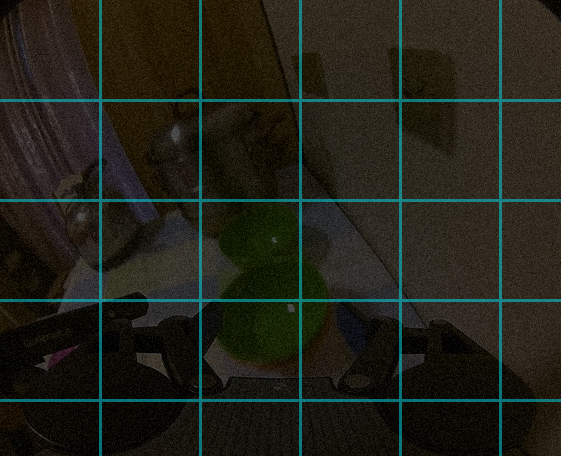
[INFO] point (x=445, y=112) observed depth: 6.5 inches
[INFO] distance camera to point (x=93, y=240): 23.7 inches
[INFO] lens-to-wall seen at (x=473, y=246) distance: 7.5 inches
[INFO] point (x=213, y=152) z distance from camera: 18.9 inches
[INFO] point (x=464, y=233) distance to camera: 7.9 inches
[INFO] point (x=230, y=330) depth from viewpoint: 13.0 inches
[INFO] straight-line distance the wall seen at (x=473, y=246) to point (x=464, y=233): 0.6 inches
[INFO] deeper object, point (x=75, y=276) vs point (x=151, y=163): Point (x=75, y=276)
